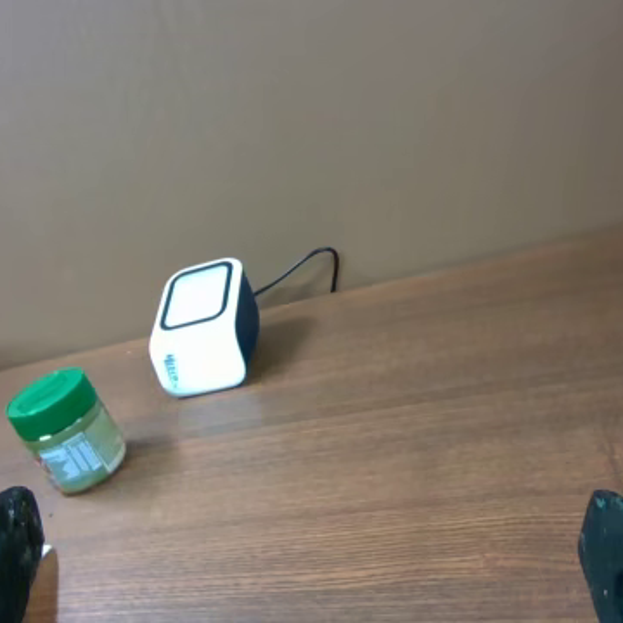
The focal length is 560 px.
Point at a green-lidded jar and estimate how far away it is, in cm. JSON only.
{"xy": [61, 421], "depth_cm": 42.8}
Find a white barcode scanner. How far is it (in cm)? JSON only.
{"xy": [206, 319], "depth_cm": 52.3}
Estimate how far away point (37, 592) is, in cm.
36.8
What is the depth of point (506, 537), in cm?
29.6
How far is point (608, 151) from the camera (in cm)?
54.2
